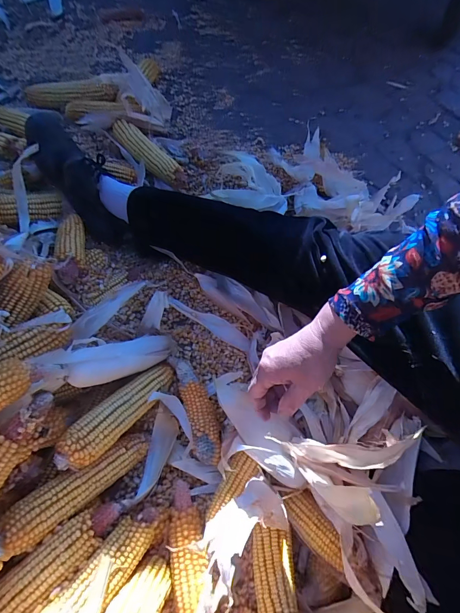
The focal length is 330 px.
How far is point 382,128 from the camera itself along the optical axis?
0.985 metres

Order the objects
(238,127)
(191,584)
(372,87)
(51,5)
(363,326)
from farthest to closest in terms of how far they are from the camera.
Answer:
(51,5), (372,87), (238,127), (191,584), (363,326)

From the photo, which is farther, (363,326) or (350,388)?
(350,388)

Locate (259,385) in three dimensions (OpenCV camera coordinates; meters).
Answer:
(0.034, 0.093, 0.388)

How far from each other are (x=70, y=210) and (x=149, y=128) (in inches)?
13.29

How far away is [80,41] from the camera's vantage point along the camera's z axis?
1157mm

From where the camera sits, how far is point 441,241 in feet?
0.964

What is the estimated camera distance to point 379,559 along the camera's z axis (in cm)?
39.3

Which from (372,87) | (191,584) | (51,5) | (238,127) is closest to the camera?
(191,584)

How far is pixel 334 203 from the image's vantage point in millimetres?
647

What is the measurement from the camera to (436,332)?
37.4 centimetres

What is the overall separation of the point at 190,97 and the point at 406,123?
26.21 inches

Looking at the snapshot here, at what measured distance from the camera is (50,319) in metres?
0.462

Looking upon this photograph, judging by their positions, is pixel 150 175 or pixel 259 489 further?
pixel 150 175

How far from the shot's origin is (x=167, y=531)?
1.547ft

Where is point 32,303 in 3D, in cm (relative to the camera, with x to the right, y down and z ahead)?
(-28.3, -0.4, 48.2)

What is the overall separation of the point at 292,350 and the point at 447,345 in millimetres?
173

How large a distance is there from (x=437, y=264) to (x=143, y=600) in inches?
19.23

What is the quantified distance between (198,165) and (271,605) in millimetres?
834

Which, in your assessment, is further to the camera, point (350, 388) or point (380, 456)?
point (350, 388)

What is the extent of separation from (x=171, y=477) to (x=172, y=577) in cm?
12.3

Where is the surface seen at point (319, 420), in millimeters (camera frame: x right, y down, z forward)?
(142, 180, 522)

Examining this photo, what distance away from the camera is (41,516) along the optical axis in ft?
1.306
